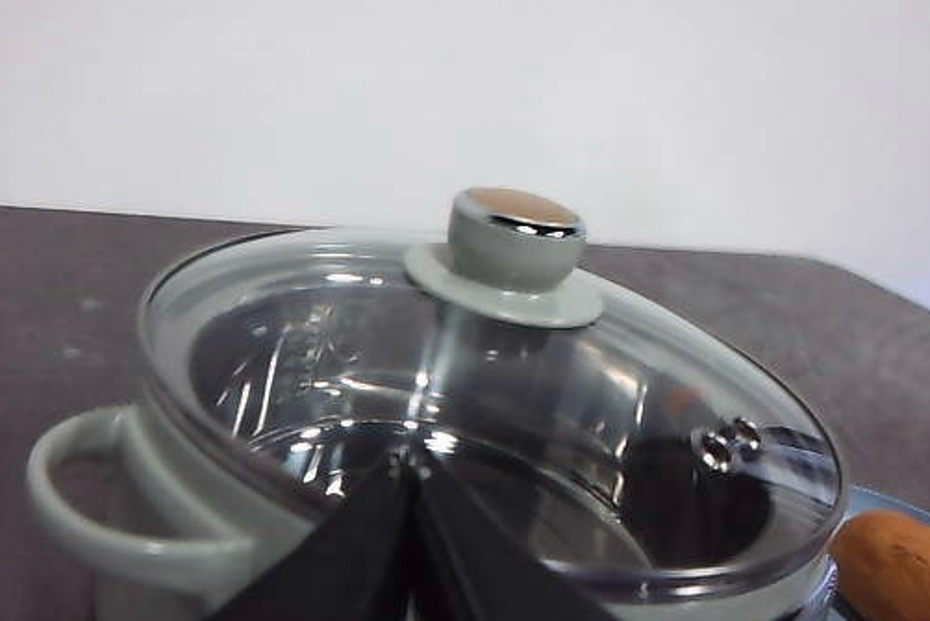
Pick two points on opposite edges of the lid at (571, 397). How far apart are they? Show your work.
Actual size ≈ 24.1 cm
Edge pixels: (155, 286), (840, 469)
Apparent size = √((840 - 155)² + (469 - 286)²) = 709 px
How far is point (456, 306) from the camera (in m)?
0.274
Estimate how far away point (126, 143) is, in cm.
73.1
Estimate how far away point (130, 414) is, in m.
0.252
